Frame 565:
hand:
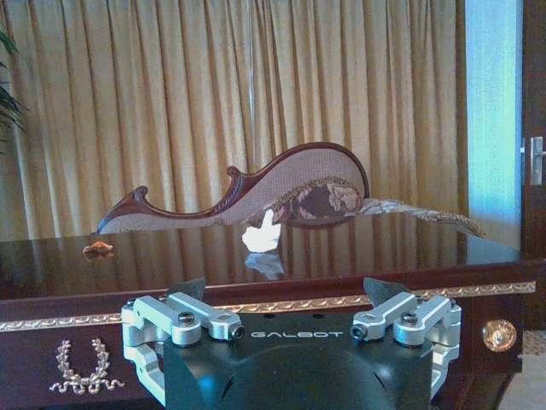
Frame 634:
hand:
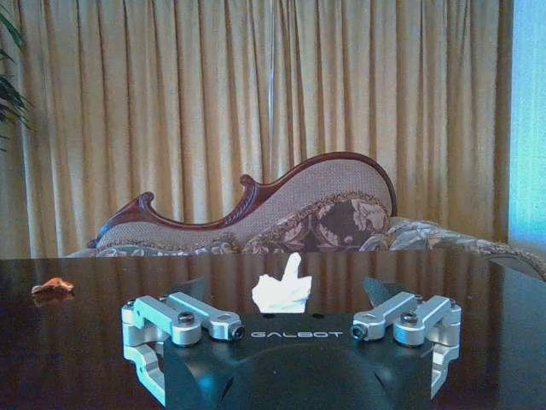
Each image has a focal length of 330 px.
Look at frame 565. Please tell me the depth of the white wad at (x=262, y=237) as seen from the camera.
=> roughly 0.55 meters
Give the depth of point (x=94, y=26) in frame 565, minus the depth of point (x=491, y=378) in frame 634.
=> 2.12 meters
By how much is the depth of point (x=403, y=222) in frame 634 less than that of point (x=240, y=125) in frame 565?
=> 0.89 meters
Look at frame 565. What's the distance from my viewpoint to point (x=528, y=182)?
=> roughly 1.66 meters
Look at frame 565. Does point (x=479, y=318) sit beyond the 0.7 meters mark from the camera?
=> no
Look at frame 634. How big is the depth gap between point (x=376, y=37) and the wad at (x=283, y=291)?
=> roughly 1.92 meters
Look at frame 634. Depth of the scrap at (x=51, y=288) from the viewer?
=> roughly 0.47 meters
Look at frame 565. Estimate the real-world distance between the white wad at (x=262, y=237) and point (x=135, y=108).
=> roughly 2.26 meters
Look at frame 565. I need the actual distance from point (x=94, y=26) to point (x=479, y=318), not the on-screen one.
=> roughly 2.87 meters
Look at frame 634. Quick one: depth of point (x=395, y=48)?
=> roughly 2.27 meters
